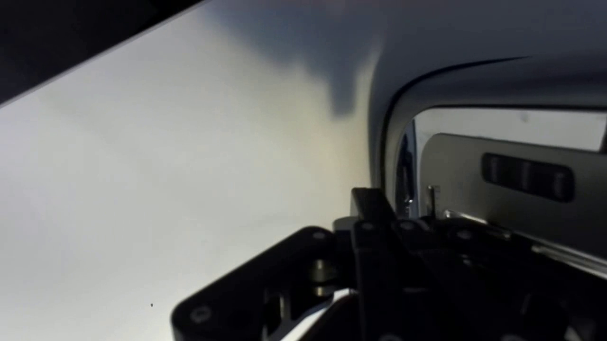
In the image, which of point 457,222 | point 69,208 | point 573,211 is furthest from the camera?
point 69,208

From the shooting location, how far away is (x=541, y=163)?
11.9 centimetres

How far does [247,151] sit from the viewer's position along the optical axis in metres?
0.21

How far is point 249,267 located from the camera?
0.10 metres

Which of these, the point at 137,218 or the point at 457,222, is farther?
the point at 137,218

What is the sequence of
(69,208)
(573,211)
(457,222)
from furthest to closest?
(69,208), (457,222), (573,211)

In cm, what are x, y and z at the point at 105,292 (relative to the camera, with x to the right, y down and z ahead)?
(-11.3, 6.8, 19.7)

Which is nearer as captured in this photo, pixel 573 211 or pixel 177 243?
pixel 573 211

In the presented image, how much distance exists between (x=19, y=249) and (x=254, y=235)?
12.3 cm

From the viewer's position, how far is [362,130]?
0.23 meters

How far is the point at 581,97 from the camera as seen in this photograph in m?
0.11

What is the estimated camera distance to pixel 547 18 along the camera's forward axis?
0.819ft

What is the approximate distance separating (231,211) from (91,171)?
0.08 metres

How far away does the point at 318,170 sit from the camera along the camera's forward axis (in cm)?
22.0

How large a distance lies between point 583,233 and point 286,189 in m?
0.15

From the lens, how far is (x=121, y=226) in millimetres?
195

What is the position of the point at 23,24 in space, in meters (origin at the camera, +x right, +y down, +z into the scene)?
(-0.141, -0.074, 0.174)

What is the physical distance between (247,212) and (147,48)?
0.353 ft

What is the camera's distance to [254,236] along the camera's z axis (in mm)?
215

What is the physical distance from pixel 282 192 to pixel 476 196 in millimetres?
111

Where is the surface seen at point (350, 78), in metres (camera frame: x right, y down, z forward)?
(0.028, -0.059, 0.219)

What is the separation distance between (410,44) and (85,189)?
0.21 m

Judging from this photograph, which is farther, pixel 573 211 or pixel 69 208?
pixel 69 208
